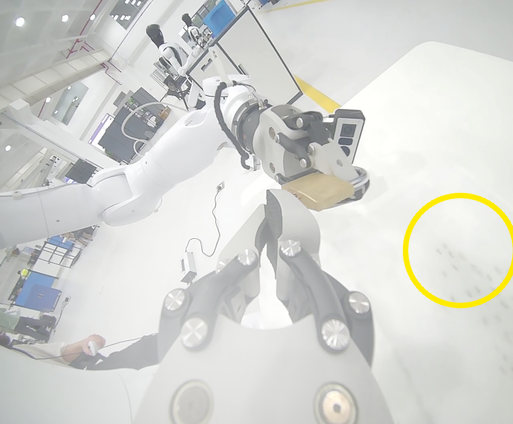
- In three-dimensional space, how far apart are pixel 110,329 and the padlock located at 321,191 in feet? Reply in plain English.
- ~10.7 feet
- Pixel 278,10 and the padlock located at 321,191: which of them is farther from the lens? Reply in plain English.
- Pixel 278,10 is further.
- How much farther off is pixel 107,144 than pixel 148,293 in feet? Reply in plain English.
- Looks like 7.4 feet.
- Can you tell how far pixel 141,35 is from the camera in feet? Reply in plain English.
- 15.1 feet or so.
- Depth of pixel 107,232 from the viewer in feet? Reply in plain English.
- 13.6 feet or so.
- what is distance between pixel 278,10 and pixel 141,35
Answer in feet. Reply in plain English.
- Just about 11.8 feet.
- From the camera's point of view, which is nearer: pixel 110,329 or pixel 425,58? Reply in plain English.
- Pixel 425,58, I think.
